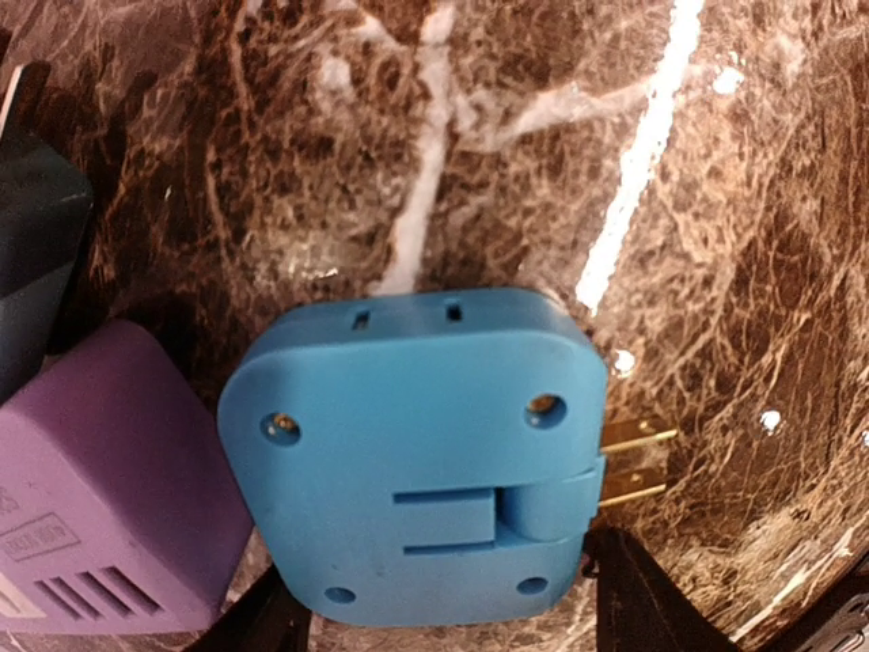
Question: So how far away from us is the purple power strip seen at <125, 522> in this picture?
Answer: About 0.052 m.

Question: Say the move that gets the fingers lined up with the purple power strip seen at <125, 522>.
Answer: Left by 0.044 m; up by 0.041 m.

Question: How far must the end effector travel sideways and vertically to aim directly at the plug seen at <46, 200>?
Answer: Left by 0.055 m; up by 0.083 m.

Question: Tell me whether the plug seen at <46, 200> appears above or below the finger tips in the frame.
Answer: Above.

